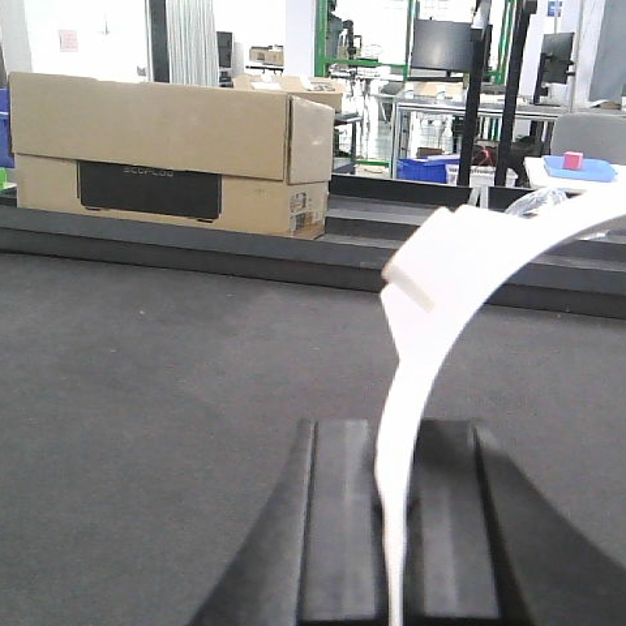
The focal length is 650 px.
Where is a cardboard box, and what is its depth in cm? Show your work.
Location: (185, 155)
Opposite edges: (161, 222), (174, 85)
Span in pixels = sqrt((174 - 161)^2 + (222 - 85)^2) = 138 px
Physical span: about 22.0 cm
Depth = focal length * physical span / span in pixels = 650 * 22.0 / 138 = 103.6 cm
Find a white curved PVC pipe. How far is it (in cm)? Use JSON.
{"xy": [463, 253], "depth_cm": 12.4}
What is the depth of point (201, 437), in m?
0.651
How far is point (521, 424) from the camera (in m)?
0.700
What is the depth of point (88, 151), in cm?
105.2
